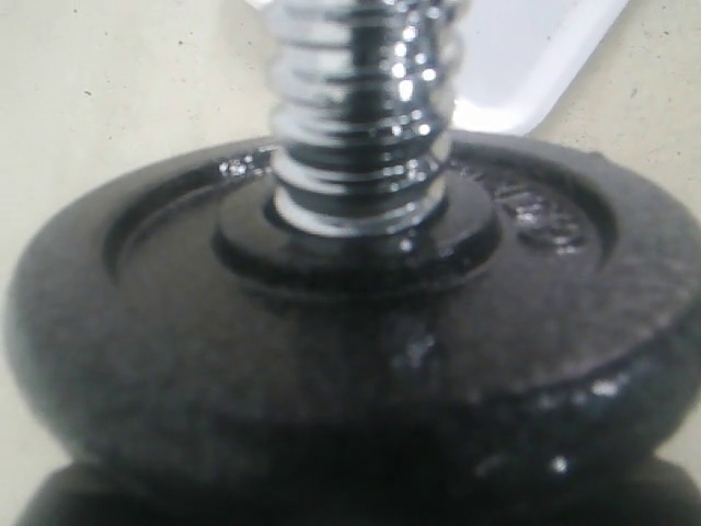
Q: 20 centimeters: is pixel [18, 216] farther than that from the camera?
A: yes
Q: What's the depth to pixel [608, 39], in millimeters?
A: 268 millimeters
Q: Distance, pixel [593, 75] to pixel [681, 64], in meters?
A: 0.039 meters
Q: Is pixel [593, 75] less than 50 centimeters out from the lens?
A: yes
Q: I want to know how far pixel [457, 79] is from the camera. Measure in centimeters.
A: 29.1 centimeters
